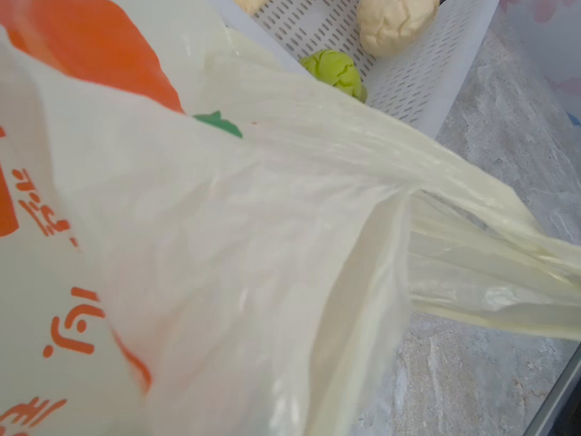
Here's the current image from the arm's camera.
**Quick one: pixel x=463, y=38 nearer the lens than pixel x=516, y=66?**
yes

**distance camera pixel x=372, y=416
Round it.**
About 33cm.

**Please give distance of pixel x=372, y=416 from pixel x=348, y=42. Round it.**
About 36cm, straight-line.

**camera to pixel x=516, y=394 distance pls
Round it.**
Roughly 41cm.

**Depth of pixel x=404, y=48 from the viewer? Round it.**
Close to 40cm.

**Checking: how far is pixel x=455, y=391 from my camera right now? Round it.**
It's 38cm away.

**What's the depth of pixel x=348, y=42 in this frame? Round it.**
About 42cm from the camera.

